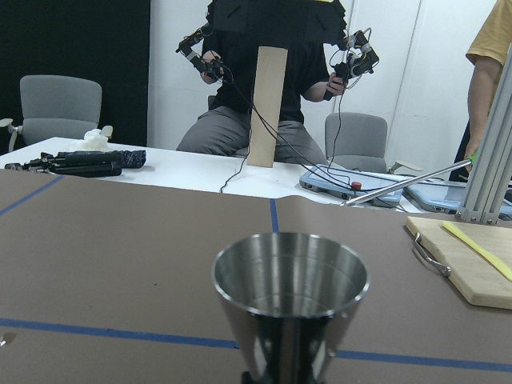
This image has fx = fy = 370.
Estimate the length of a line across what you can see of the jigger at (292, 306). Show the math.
Actual span ≈ 6.7 cm
Endpoints: (222, 306), (358, 306)
Span in the image = 358 - 222 = 136 px
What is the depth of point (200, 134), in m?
1.48
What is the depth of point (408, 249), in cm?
57.4
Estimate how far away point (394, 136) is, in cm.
261.9
